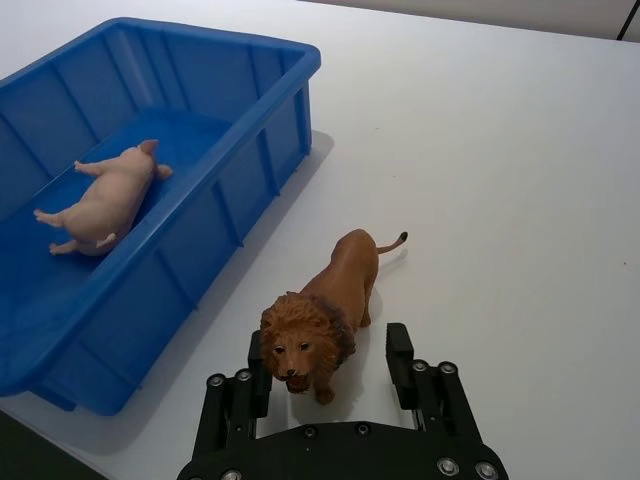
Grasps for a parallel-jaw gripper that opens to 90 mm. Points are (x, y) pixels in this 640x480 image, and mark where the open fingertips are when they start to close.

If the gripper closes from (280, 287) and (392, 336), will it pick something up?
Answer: Yes

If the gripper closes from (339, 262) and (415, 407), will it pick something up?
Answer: No

